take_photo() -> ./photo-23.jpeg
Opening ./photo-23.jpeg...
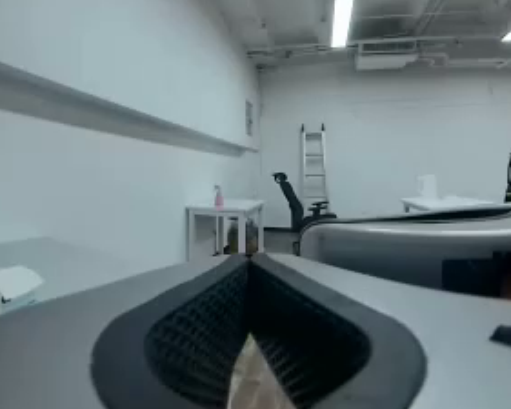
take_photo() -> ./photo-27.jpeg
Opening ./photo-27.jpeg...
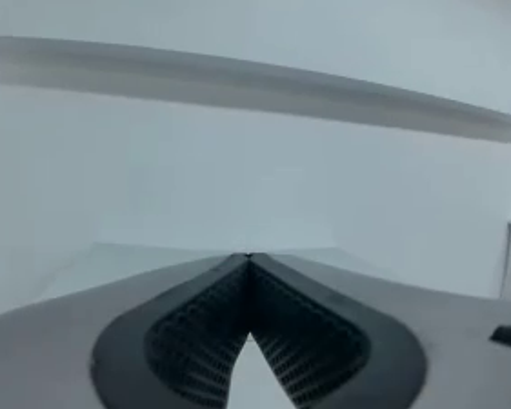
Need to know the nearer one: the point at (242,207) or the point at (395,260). the point at (242,207)
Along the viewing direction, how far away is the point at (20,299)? 0.99 m
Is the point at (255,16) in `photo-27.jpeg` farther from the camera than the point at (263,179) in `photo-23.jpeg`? no
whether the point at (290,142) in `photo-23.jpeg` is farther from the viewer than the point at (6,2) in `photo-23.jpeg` yes
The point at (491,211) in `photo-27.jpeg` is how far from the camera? 1.65 m
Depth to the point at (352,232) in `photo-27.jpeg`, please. 1.34 m
